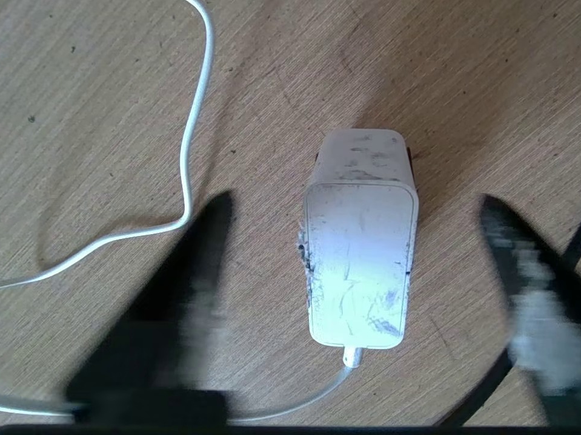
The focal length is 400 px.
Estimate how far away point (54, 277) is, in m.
0.181
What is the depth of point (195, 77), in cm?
15.7
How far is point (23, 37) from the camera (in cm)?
16.2
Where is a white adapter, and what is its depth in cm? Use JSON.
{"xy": [357, 236], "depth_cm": 9.8}
